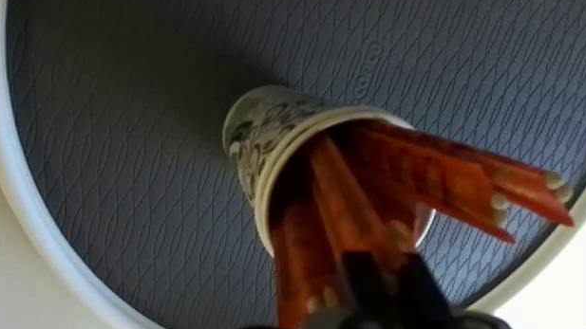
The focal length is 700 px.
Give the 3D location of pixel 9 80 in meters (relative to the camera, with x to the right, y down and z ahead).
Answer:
(-0.152, -0.045, 0.370)

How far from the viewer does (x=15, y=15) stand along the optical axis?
363mm

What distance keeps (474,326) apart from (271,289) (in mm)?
343

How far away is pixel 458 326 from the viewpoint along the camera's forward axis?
0.128 m

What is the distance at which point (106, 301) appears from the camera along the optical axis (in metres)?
0.415

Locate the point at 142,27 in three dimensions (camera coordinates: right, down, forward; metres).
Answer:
(-0.083, -0.075, 0.386)

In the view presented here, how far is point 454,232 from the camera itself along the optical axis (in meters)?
0.499

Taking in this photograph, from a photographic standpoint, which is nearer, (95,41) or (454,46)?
(95,41)

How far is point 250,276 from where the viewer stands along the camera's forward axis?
1.493ft

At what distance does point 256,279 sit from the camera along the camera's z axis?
457 mm

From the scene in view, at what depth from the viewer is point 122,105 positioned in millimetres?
395

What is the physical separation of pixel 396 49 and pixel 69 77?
198 mm

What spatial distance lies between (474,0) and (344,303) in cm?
34.4

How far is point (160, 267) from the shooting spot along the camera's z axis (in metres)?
0.432

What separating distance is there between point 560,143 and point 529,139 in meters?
0.028

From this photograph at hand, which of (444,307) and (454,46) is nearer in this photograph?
(444,307)
